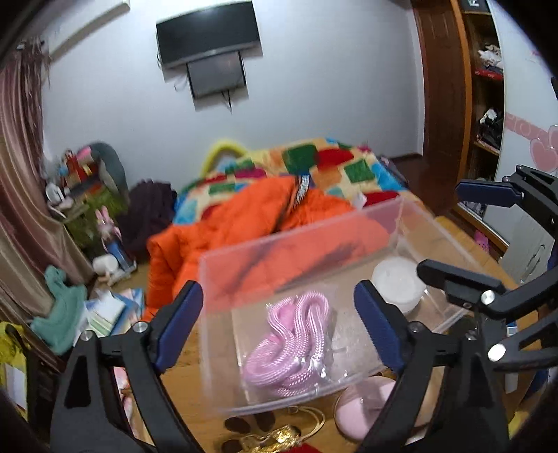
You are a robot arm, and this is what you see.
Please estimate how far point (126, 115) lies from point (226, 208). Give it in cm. 157.8 centimetres or so.
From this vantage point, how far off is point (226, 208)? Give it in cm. Somewhere near 36.6 centimetres.
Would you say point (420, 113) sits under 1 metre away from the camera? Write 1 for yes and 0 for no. 0
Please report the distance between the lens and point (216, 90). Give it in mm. Approximately 1259 millimetres.
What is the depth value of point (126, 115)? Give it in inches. Point (126, 115) sits about 46.2 inches away.
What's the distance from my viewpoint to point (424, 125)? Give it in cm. I'd say 180.4 centimetres.
